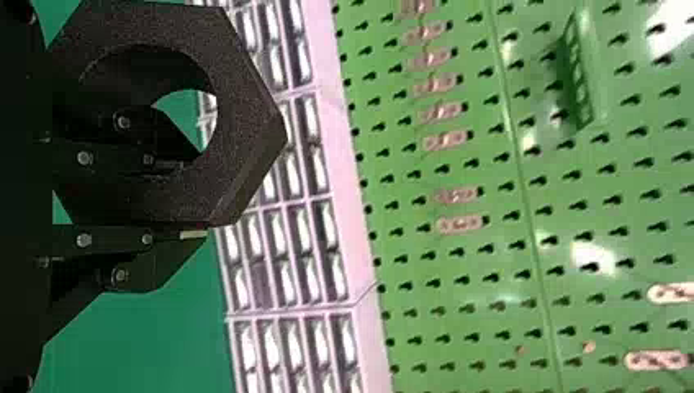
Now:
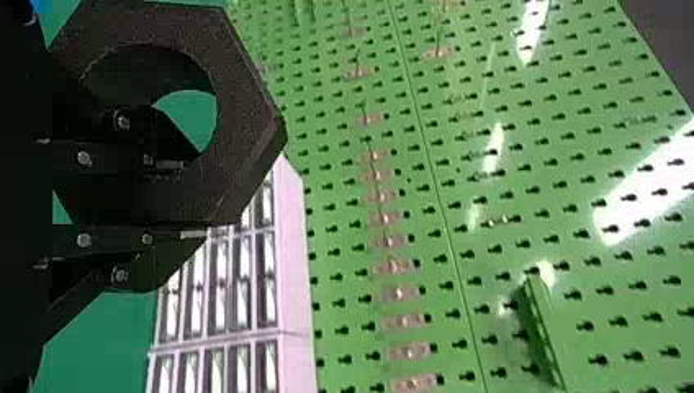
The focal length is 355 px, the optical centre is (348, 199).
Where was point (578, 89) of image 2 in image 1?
out of view
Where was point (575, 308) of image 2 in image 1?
[617, 52]
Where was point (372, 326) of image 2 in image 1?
[404, 95]
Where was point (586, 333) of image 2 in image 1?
[623, 77]
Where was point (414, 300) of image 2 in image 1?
[447, 63]
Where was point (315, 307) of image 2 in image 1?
[346, 84]
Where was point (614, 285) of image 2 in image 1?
[669, 21]
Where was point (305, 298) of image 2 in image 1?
[336, 71]
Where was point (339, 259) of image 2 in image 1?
[368, 32]
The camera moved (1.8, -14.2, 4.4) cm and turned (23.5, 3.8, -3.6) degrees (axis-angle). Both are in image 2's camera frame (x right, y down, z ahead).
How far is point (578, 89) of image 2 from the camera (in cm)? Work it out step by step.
Match in image 1: out of view, so can't triangulate
Depth by eye ≈ 73.4 cm
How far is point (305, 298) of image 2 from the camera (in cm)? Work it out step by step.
Match in image 1: (336, 71)
Lens distortion: small
Without the rotation = (336, 71) rotated by (-23.5, -3.8, 3.6) degrees = (317, 220)
Shift in y = 220 - 298 = -78 px
Pixels from centre = 220 - 199 = 21 px
Depth = (focal length * move down - pixels from centre * move ahead) / shift = (355 * (-14.2) - 21 * 4.4) / (-78) = (-5041 - 92.4) / (-78) = -5133.4 / (-78) = 65.8 cm
